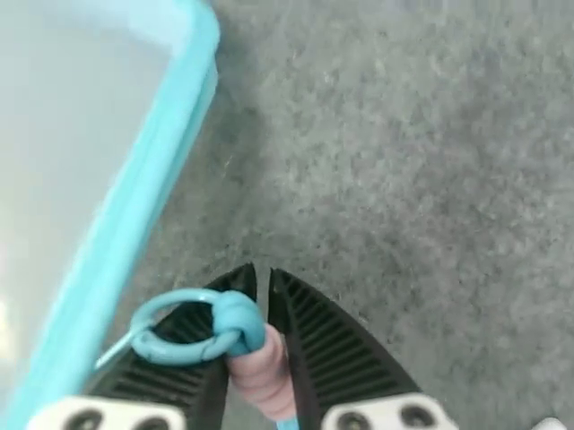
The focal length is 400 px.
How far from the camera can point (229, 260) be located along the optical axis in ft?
0.59

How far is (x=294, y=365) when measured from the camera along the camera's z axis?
99 mm

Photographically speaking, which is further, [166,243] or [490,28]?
[490,28]

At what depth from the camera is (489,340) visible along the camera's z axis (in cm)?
20.0

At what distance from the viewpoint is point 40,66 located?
6.50 inches

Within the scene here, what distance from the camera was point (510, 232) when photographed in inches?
8.17

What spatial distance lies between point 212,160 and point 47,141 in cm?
6.5

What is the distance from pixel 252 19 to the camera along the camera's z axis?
0.19 m

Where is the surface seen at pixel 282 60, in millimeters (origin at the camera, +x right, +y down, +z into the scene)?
(-6, -72, 188)

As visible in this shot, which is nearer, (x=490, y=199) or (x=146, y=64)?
(x=146, y=64)

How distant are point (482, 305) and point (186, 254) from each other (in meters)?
0.14

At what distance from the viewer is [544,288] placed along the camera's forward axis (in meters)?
0.21

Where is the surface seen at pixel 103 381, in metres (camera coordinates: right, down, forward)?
(-0.039, 0.034, 0.083)

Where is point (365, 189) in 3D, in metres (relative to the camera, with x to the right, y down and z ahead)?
(0.034, -0.013, 0.194)

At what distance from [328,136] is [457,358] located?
124 millimetres

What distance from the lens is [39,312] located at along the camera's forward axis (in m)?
0.16

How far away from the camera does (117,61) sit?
17.0 cm

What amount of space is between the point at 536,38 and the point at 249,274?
7.95 inches

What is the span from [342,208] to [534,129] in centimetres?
11.4

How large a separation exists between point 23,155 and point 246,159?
0.291 feet

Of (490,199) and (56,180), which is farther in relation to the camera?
(490,199)
